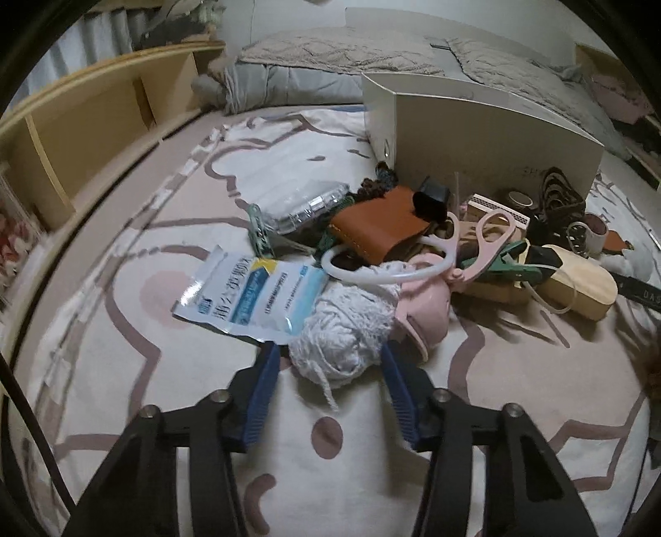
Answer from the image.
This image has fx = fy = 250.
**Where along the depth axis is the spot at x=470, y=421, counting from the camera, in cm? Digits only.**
6.0

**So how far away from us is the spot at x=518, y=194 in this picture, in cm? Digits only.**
20.2

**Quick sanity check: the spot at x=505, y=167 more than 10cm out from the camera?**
yes

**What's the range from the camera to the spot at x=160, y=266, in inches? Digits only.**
7.1

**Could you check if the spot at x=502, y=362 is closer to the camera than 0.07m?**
no

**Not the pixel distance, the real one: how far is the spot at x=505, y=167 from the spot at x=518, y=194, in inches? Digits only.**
1.4

